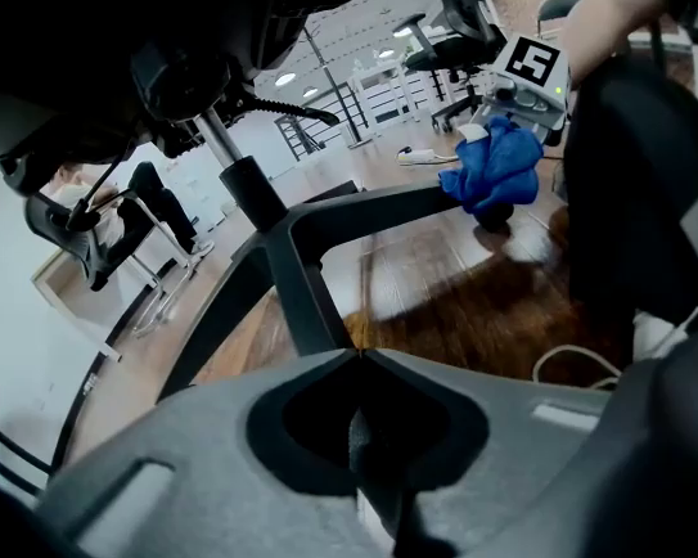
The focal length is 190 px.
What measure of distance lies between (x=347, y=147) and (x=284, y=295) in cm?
264.1

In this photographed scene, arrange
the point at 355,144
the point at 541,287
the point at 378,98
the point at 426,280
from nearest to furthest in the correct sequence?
the point at 541,287 → the point at 426,280 → the point at 355,144 → the point at 378,98

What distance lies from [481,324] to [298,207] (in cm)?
27.5

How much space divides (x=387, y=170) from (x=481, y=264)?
0.67 m

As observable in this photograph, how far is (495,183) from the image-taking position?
0.16 metres

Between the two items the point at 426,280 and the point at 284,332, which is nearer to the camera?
the point at 426,280

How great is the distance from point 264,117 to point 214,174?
1418 millimetres

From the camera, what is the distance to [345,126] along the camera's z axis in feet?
6.47

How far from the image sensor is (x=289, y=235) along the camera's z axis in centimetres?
20.4

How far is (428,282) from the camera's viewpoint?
0.28 meters

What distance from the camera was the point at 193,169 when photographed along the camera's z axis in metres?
2.19

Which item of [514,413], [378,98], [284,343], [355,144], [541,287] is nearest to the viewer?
[514,413]

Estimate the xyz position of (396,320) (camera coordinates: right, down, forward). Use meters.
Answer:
(0.065, 0.058, 0.263)

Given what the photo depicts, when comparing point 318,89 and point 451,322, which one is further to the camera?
point 318,89

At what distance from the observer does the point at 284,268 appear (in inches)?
7.08

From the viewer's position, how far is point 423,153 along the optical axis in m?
0.62

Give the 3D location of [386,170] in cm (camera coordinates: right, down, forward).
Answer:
(16.0, -47.4, 75.8)

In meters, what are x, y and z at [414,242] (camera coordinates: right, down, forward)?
(0.125, -0.069, 0.354)

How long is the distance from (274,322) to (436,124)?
1.56 meters

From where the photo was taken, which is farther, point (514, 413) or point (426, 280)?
point (426, 280)

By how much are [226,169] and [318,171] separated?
157.3 centimetres

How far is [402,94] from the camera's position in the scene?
78.82 inches

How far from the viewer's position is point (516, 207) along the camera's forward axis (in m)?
0.28
